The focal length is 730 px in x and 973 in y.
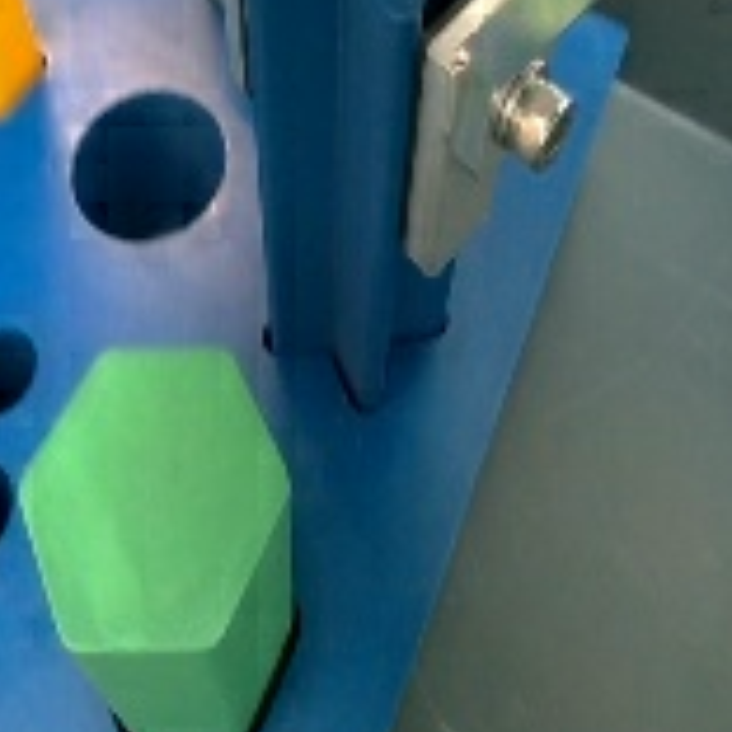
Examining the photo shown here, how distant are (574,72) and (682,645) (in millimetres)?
127

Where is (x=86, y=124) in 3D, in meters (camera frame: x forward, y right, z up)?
(0.203, -0.081, 0.052)

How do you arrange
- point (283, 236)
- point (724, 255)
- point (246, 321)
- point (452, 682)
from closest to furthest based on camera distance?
1. point (283, 236)
2. point (246, 321)
3. point (452, 682)
4. point (724, 255)

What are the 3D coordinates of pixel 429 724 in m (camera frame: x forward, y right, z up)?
(0.198, 0.016, -0.070)

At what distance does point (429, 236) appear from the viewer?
12.7cm

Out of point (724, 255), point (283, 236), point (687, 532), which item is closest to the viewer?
point (283, 236)

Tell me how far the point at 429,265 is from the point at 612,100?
19.0 cm

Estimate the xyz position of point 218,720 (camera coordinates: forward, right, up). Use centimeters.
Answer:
(12.8, -2.5, -4.5)

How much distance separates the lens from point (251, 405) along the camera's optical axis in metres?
0.117

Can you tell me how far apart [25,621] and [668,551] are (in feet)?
0.564

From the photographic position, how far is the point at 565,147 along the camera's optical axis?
8.30 inches

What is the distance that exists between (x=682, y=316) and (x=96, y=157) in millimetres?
194

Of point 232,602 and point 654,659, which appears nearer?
point 232,602

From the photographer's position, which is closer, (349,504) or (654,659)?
(349,504)

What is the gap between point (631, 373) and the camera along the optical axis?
9.52 inches

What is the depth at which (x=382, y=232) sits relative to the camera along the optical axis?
0.132 meters

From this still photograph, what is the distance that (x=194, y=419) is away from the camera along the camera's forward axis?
116 mm

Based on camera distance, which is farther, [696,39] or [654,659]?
[696,39]

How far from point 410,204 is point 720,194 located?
0.192 m

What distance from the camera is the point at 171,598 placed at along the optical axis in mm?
105

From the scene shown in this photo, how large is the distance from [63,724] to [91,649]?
0.177ft

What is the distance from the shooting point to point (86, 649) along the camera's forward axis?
0.333ft

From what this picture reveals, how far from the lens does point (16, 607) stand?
0.152m
